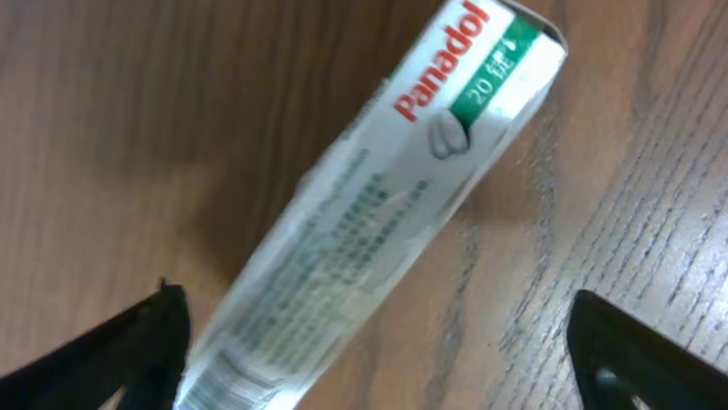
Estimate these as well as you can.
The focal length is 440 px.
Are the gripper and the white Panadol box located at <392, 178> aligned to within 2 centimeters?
no
